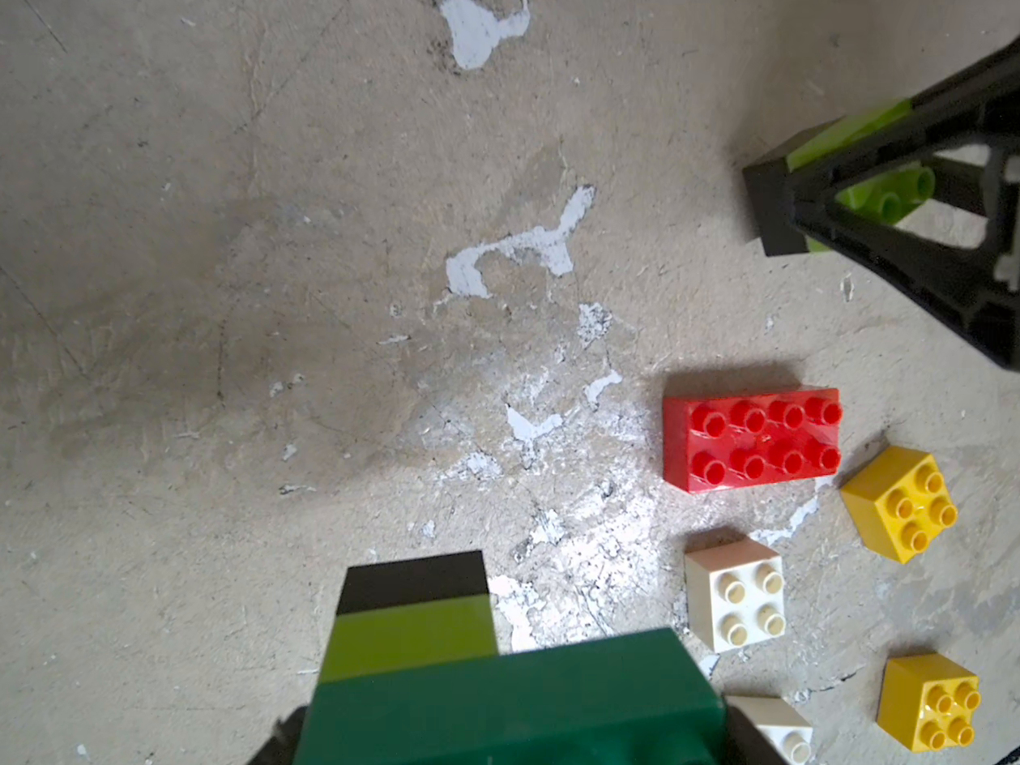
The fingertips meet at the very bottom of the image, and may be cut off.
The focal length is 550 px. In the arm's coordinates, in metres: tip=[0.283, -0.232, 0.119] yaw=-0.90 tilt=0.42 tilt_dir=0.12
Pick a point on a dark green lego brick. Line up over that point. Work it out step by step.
Dark green lego brick: at (502, 711)
Where the gripper would land: (523, 738)
Gap right in the picture ~ -0.006 m
Gap up in the picture ~ 0.012 m
Picture right, in the arm's axes = (cos(yaw), sin(yaw)) = (cos(-0.90), sin(-0.90)) = (0.622, -0.783)
Picture up, in the arm's axes = (-sin(yaw), cos(yaw)) = (0.783, 0.622)
Move = gap right * picture right + gap up * picture up = -0.006 * (0.622, -0.783) + 0.012 * (0.783, 0.622) = (0.006, 0.012) m
New position = tip + move = (0.283, -0.232) + (0.006, 0.012) = (0.289, -0.220) m
Distance to move = sqrt(0.006**2 + 0.012**2) = 0.013 m
Lined up before moving (within 0.02 m)? 0.013 < 0.02, so yes
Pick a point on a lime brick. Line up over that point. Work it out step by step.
Lime brick: at (409, 648)
Where the gripper would land: (523, 738)
Gap right in the picture ~ -0.019 m
Gap up in the picture ~ 0.014 m
Picture right, in the arm's axes = (cos(yaw), sin(yaw)) = (cos(-0.90), sin(-0.90)) = (0.622, -0.783)
Picture up, in the arm's axes = (-sin(yaw), cos(yaw)) = (0.783, 0.622)
Move = gap right * picture right + gap up * picture up = -0.019 * (0.622, -0.783) + 0.014 * (0.783, 0.622) = (-0.001, 0.024) m
New position = tip + move = (0.283, -0.232) + (-0.001, 0.024) = (0.282, -0.208) m
Distance to move = sqrt((-0.001)**2 + 0.024**2) = 0.024 m
Lined up before moving (within 0.02 m)? 0.024 >= 0.02, so no
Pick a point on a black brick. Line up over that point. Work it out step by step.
Black brick: at (413, 583)
Where the gripper would land: (523, 738)
Gap right in the picture ~ -0.017 m
Gap up in the picture ~ 0.016 m
Picture right, in the arm's axes = (cos(yaw), sin(yaw)) = (cos(-0.90), sin(-0.90)) = (0.622, -0.783)
Picture up, in the arm's axes = (-sin(yaw), cos(yaw)) = (0.783, 0.622)
Move = gap right * picture right + gap up * picture up = -0.017 * (0.622, -0.783) + 0.016 * (0.783, 0.622) = (0.002, 0.023) m
New position = tip + move = (0.283, -0.232) + (0.002, 0.023) = (0.285, -0.209) m
Distance to move = sqrt(0.002**2 + 0.023**2) = 0.023 m
Lined up before moving (within 0.02 m)? 0.023 >= 0.02, so no
